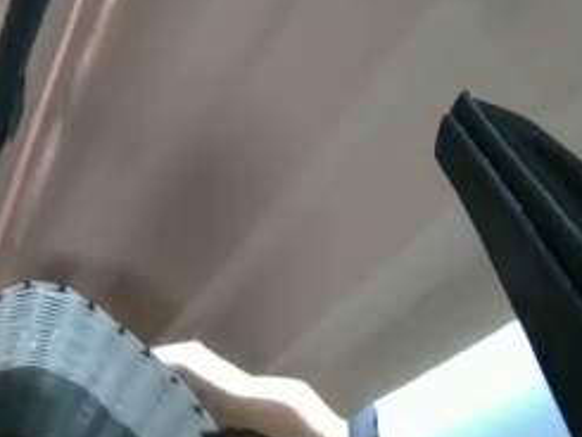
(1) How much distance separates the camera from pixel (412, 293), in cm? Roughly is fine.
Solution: 123 centimetres
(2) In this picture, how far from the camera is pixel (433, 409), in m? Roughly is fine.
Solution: 1.26 metres
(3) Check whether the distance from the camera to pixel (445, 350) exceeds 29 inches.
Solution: Yes
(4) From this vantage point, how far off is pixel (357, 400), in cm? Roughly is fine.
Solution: 141 centimetres
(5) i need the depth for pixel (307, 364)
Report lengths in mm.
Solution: 1386 millimetres
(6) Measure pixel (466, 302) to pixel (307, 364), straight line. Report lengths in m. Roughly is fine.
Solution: 0.32 metres
